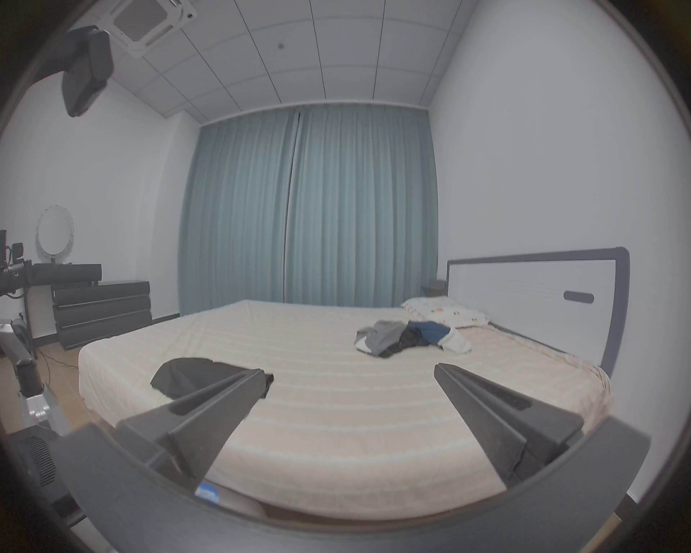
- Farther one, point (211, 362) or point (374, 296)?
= point (374, 296)
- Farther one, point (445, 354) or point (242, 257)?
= point (242, 257)
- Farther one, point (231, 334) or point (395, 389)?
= point (231, 334)
